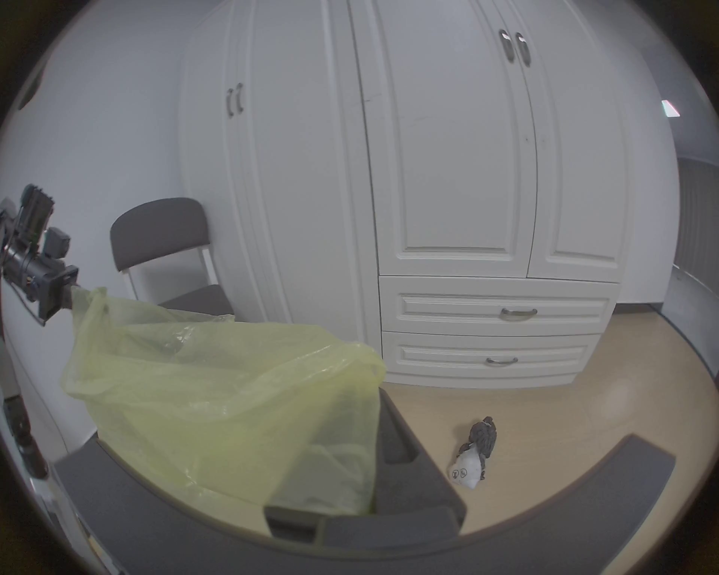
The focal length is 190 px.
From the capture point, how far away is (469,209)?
0.389 m

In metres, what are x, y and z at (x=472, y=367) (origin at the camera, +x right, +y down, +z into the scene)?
(0.374, 0.262, 0.561)

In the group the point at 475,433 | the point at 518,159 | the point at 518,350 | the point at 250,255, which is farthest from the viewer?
the point at 250,255

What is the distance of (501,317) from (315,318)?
582 mm

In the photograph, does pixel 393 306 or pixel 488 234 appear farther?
pixel 393 306

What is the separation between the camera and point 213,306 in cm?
45.5

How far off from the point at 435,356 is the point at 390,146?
60.4 cm

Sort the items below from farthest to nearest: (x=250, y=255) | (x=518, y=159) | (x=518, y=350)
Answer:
(x=250, y=255)
(x=518, y=350)
(x=518, y=159)

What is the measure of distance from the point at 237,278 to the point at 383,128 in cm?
70.1

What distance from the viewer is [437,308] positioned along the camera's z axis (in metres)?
0.508

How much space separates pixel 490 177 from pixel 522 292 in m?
0.304

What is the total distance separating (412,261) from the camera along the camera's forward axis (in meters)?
0.477

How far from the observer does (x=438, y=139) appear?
0.342 m

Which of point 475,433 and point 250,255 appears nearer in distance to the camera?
point 475,433

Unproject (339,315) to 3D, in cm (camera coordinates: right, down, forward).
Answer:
(-6.2, 8.6, 61.6)

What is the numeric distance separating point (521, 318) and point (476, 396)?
1.106 ft

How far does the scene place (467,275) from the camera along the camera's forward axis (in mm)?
451

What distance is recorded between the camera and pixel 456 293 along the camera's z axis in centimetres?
47.6

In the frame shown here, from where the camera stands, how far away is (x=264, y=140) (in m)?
0.434

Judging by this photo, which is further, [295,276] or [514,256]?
[295,276]

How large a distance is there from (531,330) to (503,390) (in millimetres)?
285

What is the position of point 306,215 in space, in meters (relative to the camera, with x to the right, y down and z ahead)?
(-0.144, -0.201, 0.503)

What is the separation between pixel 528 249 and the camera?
37.9 centimetres
